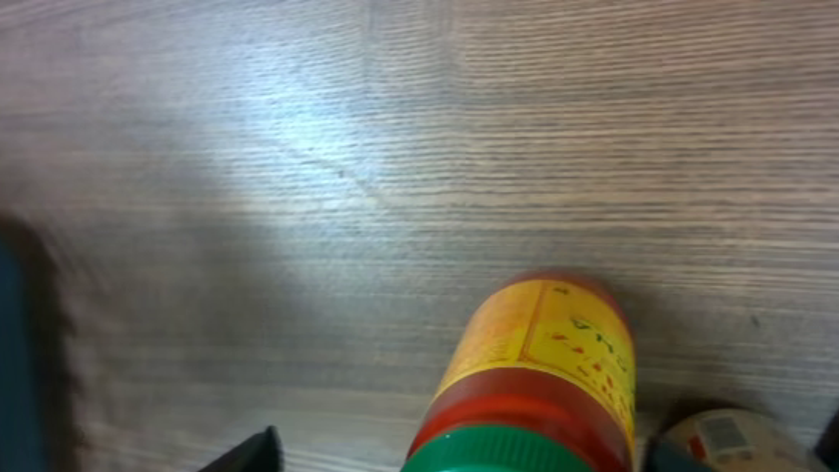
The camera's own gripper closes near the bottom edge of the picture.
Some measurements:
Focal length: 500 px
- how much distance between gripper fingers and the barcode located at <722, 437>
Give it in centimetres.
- 13.3 cm
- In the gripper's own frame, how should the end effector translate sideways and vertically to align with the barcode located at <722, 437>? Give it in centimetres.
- 9.6 cm to the right, 5.9 cm down
